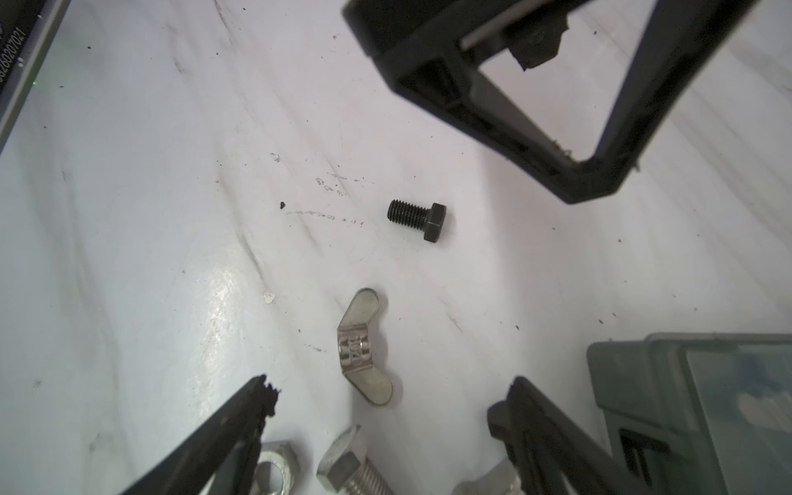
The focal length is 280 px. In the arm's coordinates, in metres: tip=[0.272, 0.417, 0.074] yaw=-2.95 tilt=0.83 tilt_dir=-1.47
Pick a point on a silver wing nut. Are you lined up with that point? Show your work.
Silver wing nut: pixel (364, 347)
Where the gripper would land if it went straight down: (373, 375)
Error right in the image ~ -0.005 m
Error up in the image ~ 0.012 m
Image right, in the arm's axes = (cos(yaw), sin(yaw)) = (cos(-2.95), sin(-2.95)) = (-0.982, -0.190)
Image up, in the arm's axes = (-sin(yaw), cos(yaw)) = (0.190, -0.982)
Move = error right * image right + error up * image up = -0.005 * (-0.982, -0.190) + 0.012 * (0.190, -0.982) = (0.007, -0.011) m
New position = tip + move = (0.272, 0.417) + (0.007, -0.011) = (0.279, 0.406) m
Distance to move = sqrt(0.007**2 + (-0.011)**2) = 0.013 m
Lined up (within 0.02 m)? 0.013 < 0.02, so yes
